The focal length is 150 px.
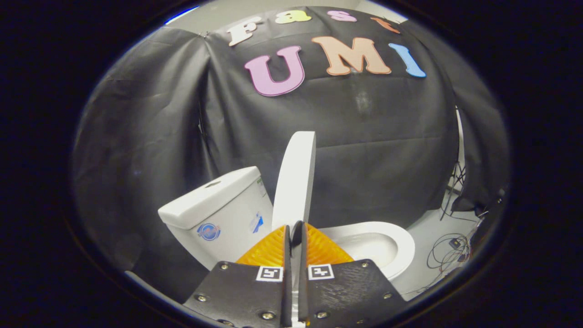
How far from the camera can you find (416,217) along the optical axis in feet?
2.26

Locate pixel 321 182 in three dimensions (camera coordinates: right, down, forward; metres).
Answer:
(0.131, 0.074, 0.757)

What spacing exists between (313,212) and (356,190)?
0.29m

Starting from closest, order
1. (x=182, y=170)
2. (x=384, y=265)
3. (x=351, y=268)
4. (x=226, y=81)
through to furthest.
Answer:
(x=351, y=268) → (x=384, y=265) → (x=182, y=170) → (x=226, y=81)

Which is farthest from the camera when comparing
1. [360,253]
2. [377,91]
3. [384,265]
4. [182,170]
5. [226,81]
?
[226,81]

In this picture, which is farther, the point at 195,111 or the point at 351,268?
the point at 195,111

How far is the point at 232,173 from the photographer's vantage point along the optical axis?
0.49m

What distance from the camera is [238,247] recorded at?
11.35 inches

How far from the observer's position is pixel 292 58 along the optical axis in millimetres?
568

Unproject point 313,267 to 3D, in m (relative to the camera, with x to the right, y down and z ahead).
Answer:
(0.010, 0.064, 0.067)

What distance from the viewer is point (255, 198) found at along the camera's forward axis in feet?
1.42

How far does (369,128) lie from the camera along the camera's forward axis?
628 mm

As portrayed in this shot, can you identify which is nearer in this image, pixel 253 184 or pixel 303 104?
pixel 253 184

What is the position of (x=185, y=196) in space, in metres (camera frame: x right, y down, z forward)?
(-0.273, 0.076, 0.291)

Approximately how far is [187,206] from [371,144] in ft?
2.43

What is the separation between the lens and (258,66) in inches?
24.67

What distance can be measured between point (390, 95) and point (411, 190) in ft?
1.94

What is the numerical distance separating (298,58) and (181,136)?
71.4 cm

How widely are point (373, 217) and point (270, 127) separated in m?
0.81

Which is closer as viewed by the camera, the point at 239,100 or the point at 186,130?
the point at 186,130

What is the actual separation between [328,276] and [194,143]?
75.7 cm

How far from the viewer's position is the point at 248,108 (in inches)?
28.59

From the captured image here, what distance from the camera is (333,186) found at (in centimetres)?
74.8
